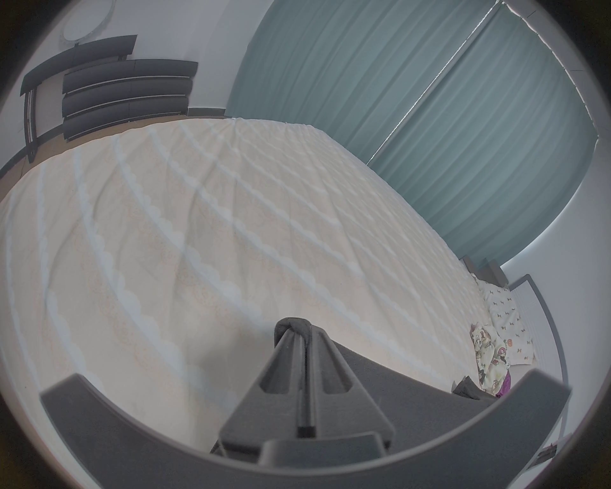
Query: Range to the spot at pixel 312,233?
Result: Approximately 0.272 metres.
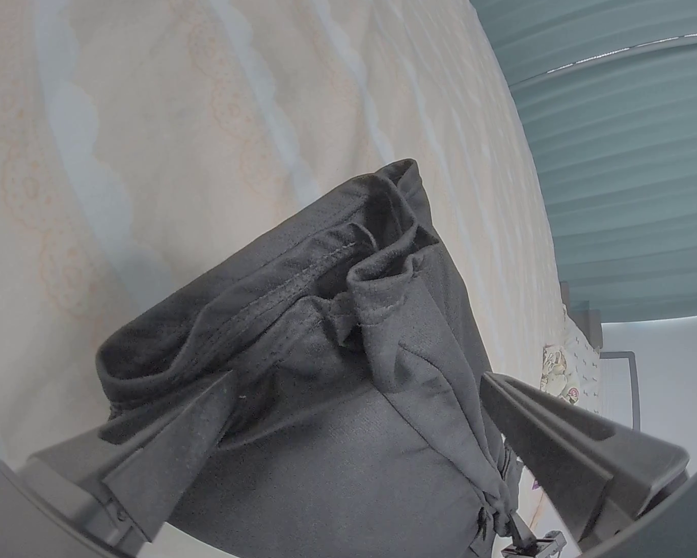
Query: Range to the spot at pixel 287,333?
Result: Approximately 0.108 metres.
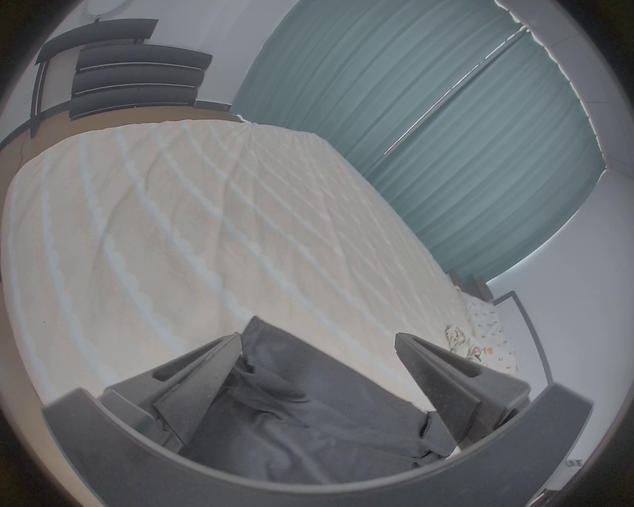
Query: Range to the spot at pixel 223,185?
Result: Approximately 0.282 metres.
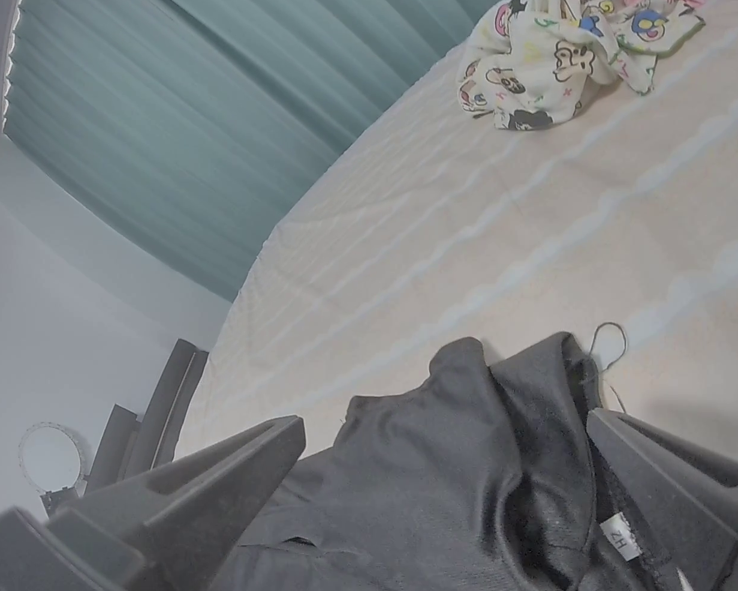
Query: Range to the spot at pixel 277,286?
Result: Approximately 0.756 metres.
